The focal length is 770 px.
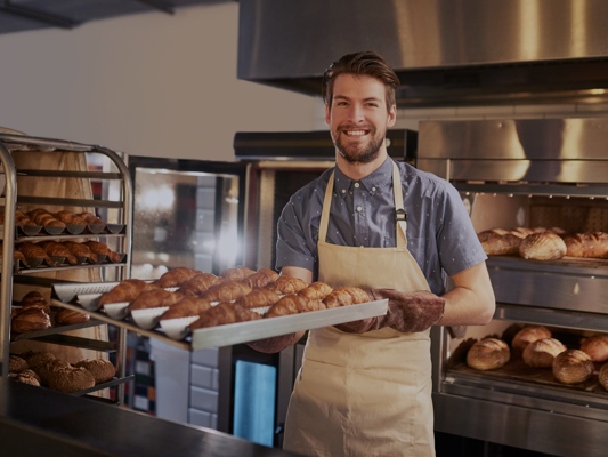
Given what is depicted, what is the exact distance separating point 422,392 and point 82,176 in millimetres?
1276

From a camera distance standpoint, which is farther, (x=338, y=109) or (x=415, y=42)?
(x=415, y=42)

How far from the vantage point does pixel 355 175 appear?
7.45 ft

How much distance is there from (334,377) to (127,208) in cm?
89

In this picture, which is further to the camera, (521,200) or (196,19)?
(196,19)

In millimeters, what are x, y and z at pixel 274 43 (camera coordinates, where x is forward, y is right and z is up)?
(3487, -135, 838)

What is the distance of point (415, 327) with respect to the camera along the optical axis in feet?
6.51

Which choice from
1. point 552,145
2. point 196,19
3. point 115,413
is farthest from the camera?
point 196,19

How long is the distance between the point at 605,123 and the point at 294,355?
1.65 metres

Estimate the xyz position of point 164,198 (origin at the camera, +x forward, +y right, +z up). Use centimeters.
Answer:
(445, -80, 17)

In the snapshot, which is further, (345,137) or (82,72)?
(82,72)

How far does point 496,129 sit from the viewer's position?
2.94 m

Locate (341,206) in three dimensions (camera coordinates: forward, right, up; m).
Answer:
(2.31, 0.11, 0.07)

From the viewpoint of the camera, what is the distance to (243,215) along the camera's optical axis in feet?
12.3

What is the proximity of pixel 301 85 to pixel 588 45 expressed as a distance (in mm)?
1457

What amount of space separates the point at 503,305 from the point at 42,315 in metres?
1.66

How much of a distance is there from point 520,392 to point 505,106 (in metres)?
1.50

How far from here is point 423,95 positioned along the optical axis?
387cm

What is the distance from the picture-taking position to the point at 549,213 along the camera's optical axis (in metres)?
3.48

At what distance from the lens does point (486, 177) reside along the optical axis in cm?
295

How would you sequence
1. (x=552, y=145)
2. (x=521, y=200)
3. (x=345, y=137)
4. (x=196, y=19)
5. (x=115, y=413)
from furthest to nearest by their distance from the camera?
(x=196, y=19)
(x=521, y=200)
(x=552, y=145)
(x=345, y=137)
(x=115, y=413)

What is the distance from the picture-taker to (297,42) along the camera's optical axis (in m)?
3.43

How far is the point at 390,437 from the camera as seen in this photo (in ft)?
7.18
